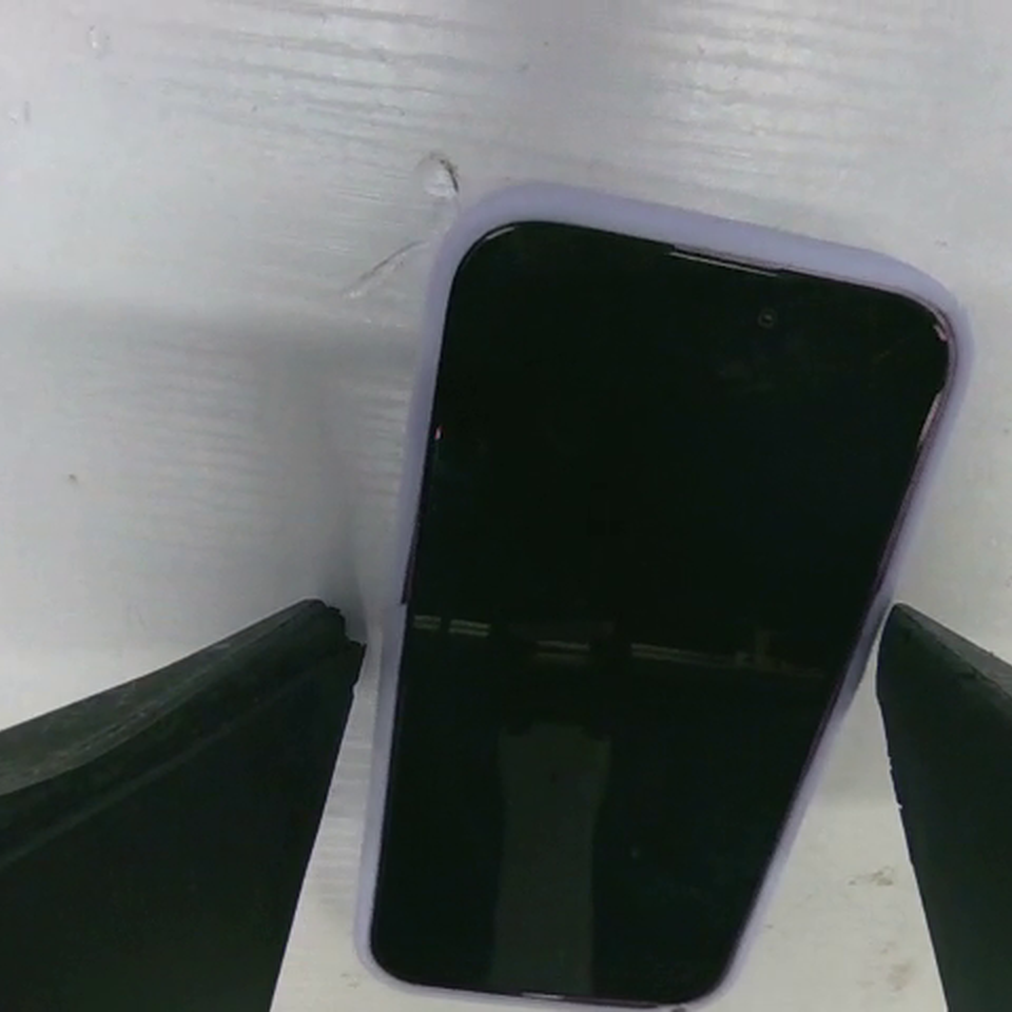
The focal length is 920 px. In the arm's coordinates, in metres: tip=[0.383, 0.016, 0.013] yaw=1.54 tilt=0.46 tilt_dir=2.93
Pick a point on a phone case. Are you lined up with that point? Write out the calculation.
Phone case: at (538, 201)
Spot straight below the gripper: (604, 620)
Gap right in the image ~ -0.008 m
Gap up in the image ~ 0.065 m
Image right, in the arm's axes = (cos(yaw), sin(yaw)) = (cos(1.54), sin(1.54)) = (0.031, 1.000)
Image up, in the arm's axes = (-sin(yaw), cos(yaw)) = (-1.000, 0.031)
Move = gap right * image right + gap up * image up = -0.008 * (0.031, 1.000) + 0.065 * (-1.000, 0.031) = (-0.065, -0.006) m
New position = tip + move = (0.383, 0.016) + (-0.065, -0.006) = (0.318, 0.010) m
Length of the move = sqrt((-0.065)**2 + (-0.006)**2) = 0.065 m
Lined up (within 0.02 m)? 0.065 >= 0.02, so no
